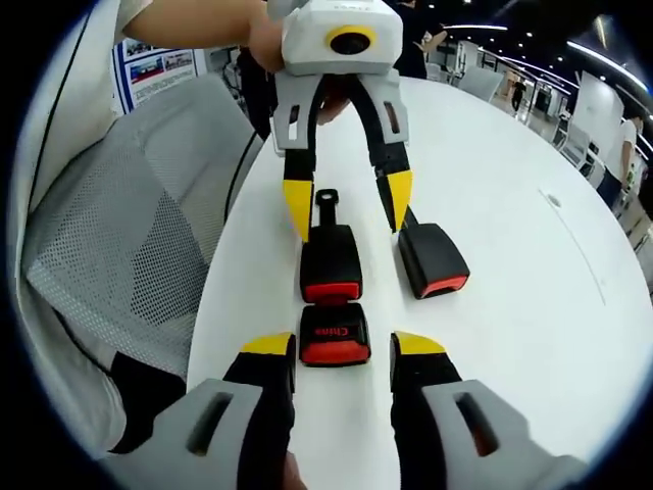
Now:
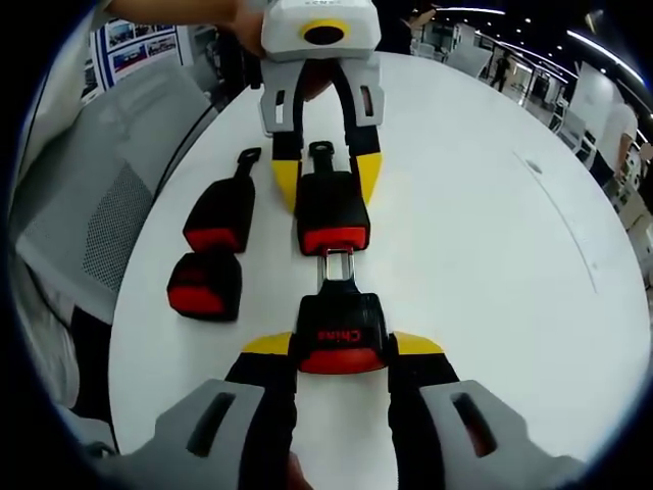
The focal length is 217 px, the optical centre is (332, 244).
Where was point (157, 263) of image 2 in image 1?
[246, 309]
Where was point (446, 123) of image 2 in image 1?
[483, 163]
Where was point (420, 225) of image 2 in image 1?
[484, 266]
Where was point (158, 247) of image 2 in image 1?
[242, 290]
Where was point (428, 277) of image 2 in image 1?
[494, 309]
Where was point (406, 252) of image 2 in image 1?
[479, 291]
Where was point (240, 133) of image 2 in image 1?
hidden
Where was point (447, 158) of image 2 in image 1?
[491, 201]
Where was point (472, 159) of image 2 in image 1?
[509, 200]
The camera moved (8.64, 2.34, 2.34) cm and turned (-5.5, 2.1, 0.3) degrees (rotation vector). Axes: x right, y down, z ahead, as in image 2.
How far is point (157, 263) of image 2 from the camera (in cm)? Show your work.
In image 1: (246, 309)
Lens distortion: too large to triangulate
Depth by eye ≈ 16.1 cm
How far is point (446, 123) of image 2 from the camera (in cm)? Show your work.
In image 1: (483, 163)
Lens distortion: too large to triangulate
Depth by eye ≈ 31.5 cm
